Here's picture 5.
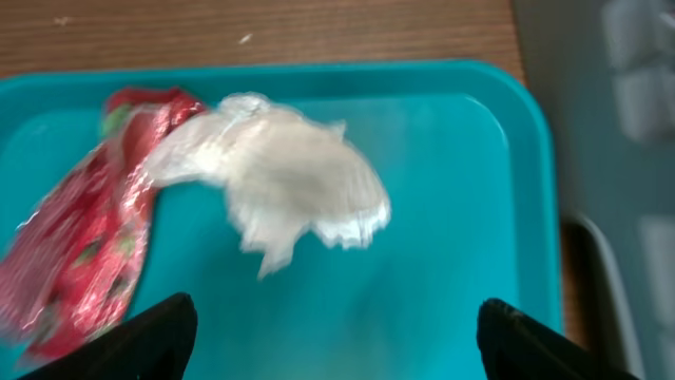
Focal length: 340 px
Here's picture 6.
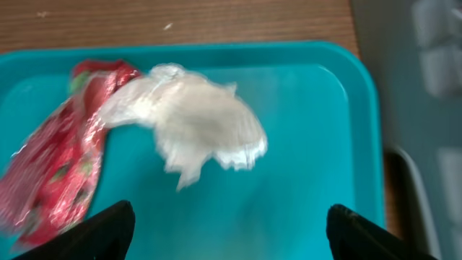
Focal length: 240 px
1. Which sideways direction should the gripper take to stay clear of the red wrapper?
Right.
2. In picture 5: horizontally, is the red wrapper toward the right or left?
Left.
